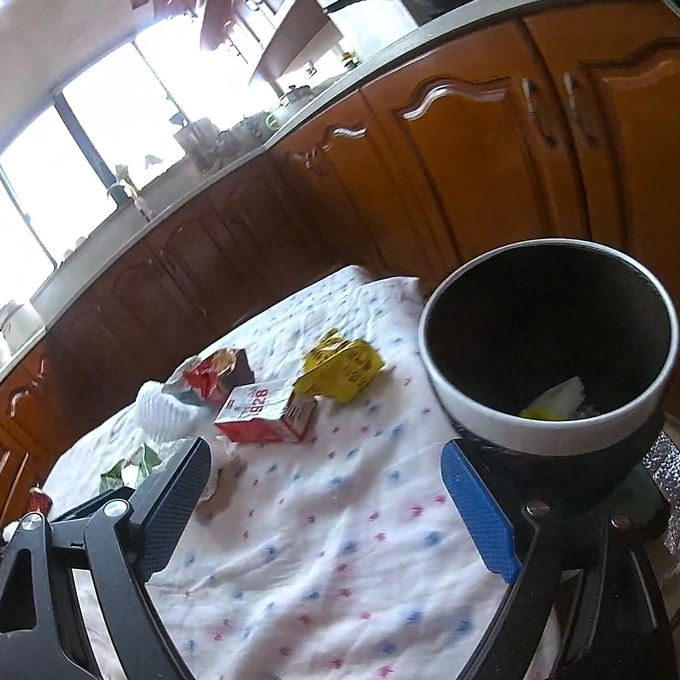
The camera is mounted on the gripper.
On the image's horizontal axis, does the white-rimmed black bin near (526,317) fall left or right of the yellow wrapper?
right
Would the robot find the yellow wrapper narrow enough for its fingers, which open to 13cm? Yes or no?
yes
